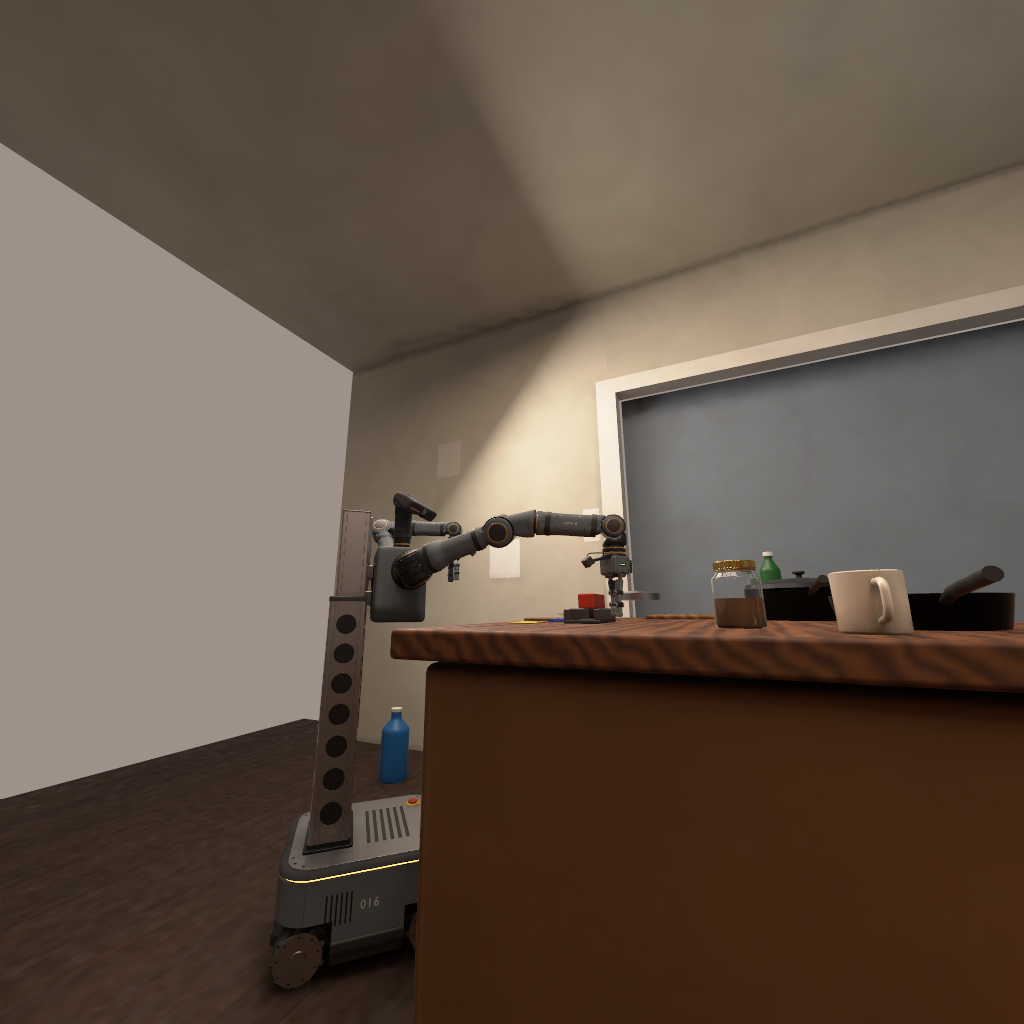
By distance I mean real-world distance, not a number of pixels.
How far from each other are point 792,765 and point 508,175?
2.542 meters

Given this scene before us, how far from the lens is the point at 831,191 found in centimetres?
218.8

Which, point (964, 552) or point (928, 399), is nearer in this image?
point (964, 552)

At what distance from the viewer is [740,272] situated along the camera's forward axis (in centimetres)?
252.9

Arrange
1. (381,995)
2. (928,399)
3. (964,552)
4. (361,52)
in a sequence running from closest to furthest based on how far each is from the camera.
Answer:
1. (381,995)
2. (361,52)
3. (964,552)
4. (928,399)

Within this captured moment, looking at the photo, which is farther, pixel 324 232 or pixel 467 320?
pixel 467 320

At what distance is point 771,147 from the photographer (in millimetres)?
1977

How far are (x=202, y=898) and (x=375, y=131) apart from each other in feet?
9.875

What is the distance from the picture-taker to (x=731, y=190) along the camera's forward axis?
2.180 metres

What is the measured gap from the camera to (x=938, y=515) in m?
2.051

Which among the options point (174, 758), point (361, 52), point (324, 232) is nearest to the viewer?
point (361, 52)

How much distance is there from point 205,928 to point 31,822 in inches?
54.24

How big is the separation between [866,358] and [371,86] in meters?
2.710

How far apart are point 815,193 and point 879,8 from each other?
740 mm

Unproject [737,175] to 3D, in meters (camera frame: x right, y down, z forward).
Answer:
(1.113, -1.660, 2.104)

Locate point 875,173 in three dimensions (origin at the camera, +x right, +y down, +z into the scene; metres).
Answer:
(1.788, -1.665, 2.098)

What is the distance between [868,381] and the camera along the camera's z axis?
2.282 meters

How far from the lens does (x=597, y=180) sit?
83.66 inches

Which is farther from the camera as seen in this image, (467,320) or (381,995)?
(467,320)

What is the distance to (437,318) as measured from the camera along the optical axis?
3124 mm

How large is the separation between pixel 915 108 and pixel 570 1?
1.558 meters

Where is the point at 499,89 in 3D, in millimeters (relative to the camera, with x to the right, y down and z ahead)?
(-51, -1735, 1751)

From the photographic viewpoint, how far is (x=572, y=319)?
2.957 metres
